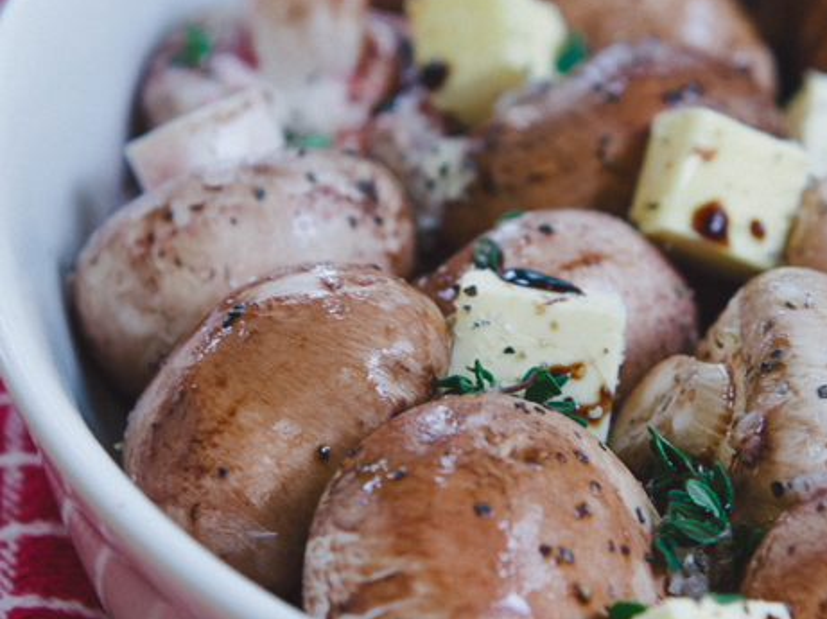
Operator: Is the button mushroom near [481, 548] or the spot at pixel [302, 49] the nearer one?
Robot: the button mushroom near [481, 548]
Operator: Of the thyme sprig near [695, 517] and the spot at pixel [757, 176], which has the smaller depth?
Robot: the thyme sprig near [695, 517]
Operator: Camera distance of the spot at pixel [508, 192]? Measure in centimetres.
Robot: 33.1 centimeters
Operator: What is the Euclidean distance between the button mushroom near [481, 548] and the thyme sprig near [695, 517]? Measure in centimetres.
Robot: 3.8 centimeters
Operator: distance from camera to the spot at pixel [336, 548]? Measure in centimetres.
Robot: 25.0 centimeters
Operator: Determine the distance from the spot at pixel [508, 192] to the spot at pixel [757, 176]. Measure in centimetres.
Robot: 4.0 centimeters
